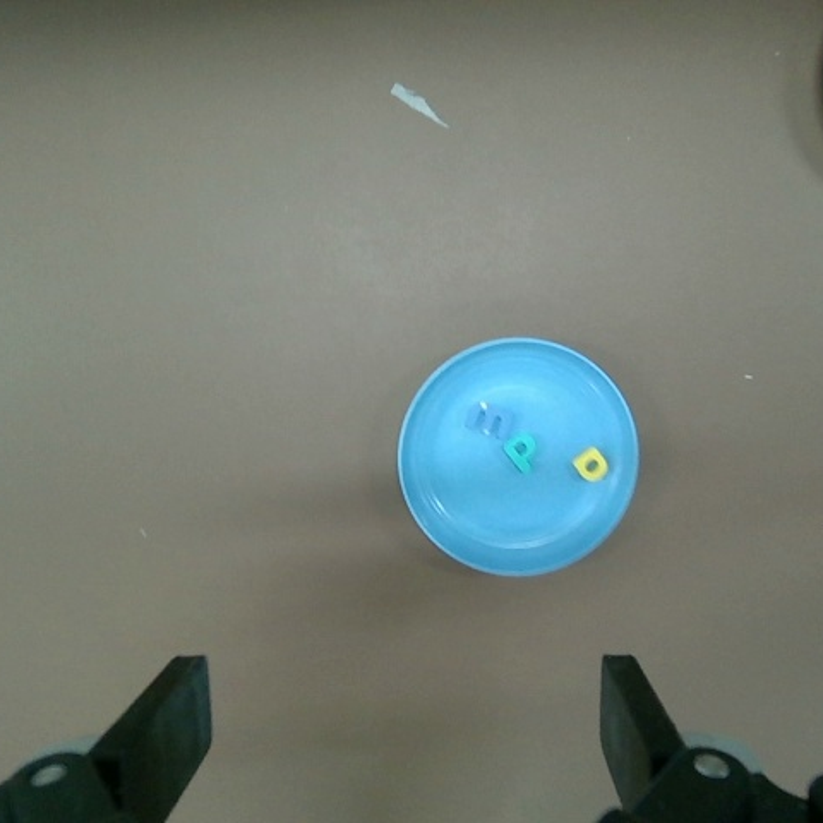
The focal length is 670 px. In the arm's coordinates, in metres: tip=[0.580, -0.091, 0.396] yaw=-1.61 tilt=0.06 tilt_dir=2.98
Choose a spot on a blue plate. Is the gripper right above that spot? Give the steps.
Blue plate: pixel (522, 513)
Going straight down, the gripper lands at: (440, 425)
Offset right in the picture ~ 0.068 m
Offset up in the picture ~ -0.077 m
Picture right, in the arm's axes = (cos(yaw), sin(yaw)) = (cos(-1.61), sin(-1.61)) = (-0.039, -0.999)
Picture up, in the arm's axes = (-sin(yaw), cos(yaw)) = (0.999, -0.039)
Move = offset right * picture right + offset up * picture up = 0.068 * (-0.039, -0.999) + (-0.077) * (0.999, -0.039) = (-0.080, -0.065) m
Target = tip + move = (0.580, -0.091) + (-0.080, -0.065) = (0.500, -0.156) m
Length of the move = sqrt((-0.080)**2 + (-0.065)**2) = 0.103 m
Lined up (within 0.02 m)? 0.103 >= 0.02, so no
